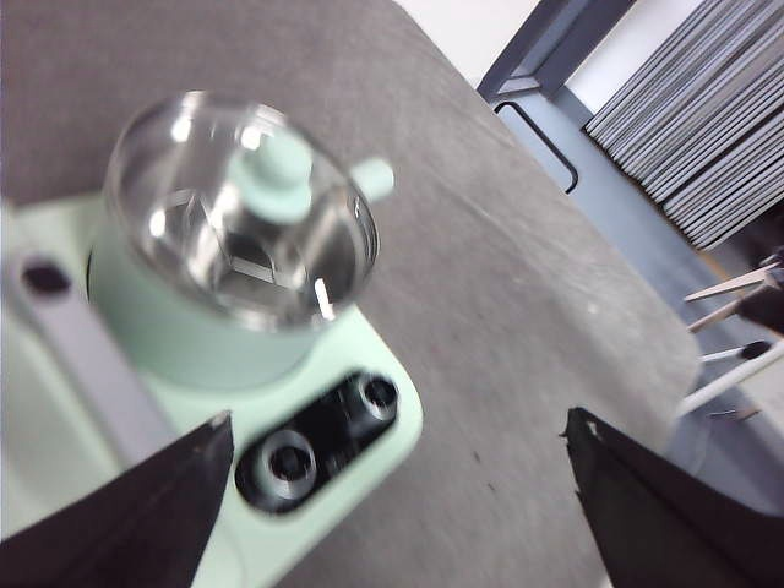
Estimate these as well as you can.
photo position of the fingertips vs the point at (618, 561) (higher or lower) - Higher.
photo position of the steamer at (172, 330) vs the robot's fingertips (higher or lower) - Higher.
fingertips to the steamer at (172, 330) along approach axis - 164 millimeters.
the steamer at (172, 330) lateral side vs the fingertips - Left.
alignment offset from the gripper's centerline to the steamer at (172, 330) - 122 millimeters left, 50 millimeters down.
